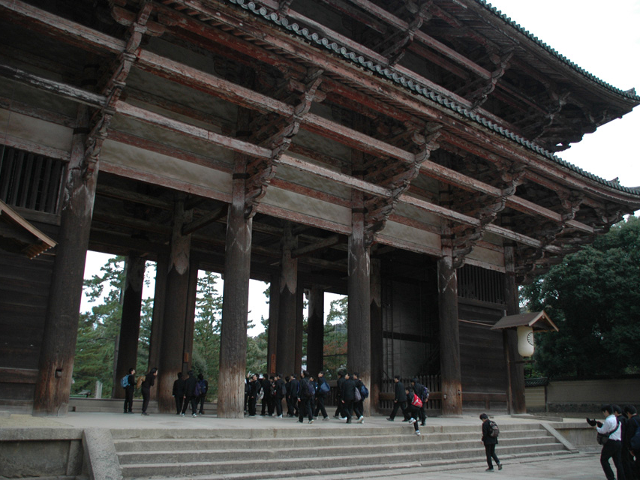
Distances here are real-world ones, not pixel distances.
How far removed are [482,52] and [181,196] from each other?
8885 millimetres

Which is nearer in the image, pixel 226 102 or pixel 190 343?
pixel 226 102

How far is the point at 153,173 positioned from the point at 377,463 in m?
6.69

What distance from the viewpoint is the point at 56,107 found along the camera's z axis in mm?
9773

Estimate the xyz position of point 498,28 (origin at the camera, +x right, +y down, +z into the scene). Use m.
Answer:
(4.47, -5.29, 13.88)

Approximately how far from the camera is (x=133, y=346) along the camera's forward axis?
14.7m

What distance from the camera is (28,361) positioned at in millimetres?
8851

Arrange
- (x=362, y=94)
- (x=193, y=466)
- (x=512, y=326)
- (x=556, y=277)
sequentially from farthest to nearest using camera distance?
(x=556, y=277), (x=512, y=326), (x=362, y=94), (x=193, y=466)

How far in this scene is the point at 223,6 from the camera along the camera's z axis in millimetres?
8904

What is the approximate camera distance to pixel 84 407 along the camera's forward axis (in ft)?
44.1

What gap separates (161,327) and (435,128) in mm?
8514

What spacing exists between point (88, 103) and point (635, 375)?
2223 centimetres

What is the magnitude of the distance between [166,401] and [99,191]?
203 inches

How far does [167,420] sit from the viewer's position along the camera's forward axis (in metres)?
9.26

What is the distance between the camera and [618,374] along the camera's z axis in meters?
22.8

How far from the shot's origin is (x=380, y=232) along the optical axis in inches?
556

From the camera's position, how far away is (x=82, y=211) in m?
9.43

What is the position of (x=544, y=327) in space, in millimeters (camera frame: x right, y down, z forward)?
(5624, 2192, 13914)

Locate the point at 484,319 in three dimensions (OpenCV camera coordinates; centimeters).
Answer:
(473, 230, 1598)

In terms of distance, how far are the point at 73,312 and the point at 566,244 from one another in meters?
14.5

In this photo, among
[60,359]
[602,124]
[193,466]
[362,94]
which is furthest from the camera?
[602,124]

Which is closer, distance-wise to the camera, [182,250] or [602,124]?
[182,250]

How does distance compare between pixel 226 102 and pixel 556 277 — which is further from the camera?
pixel 556 277
